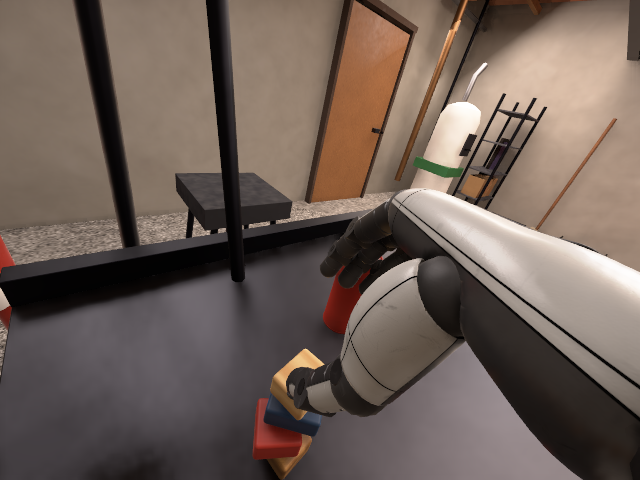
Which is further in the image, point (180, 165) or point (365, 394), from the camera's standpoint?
point (180, 165)

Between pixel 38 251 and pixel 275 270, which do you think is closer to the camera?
pixel 275 270

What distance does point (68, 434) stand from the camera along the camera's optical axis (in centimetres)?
27.7

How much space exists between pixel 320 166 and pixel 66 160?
2407 mm

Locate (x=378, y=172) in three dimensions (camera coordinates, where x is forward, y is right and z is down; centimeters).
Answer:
(434.6, 100.5, -116.0)

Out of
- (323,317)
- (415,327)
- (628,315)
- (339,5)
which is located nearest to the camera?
(628,315)

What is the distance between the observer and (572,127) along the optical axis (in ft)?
11.52

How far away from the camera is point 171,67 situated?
6.439ft

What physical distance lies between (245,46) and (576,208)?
185.57 inches

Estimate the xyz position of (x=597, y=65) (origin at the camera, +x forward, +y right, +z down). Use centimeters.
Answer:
(325.0, 356.7, -224.3)

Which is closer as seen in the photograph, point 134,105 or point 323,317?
point 323,317

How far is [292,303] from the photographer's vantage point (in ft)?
1.69

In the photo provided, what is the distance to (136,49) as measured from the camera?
1795 mm

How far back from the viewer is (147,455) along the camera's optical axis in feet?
0.91

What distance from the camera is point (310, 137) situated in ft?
10.18

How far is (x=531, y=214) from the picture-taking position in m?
4.01

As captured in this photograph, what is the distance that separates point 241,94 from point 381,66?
1843mm

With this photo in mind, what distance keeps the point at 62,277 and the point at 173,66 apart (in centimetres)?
222.7

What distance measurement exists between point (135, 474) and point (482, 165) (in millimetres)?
5345

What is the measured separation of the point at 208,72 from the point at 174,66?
257 mm

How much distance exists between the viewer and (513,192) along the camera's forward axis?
4137mm

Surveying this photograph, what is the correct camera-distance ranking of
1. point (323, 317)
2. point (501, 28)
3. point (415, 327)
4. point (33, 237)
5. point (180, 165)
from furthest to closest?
point (501, 28) → point (180, 165) → point (33, 237) → point (323, 317) → point (415, 327)

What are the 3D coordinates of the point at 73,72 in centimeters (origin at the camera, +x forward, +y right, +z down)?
(166.8, -162.6, -110.5)
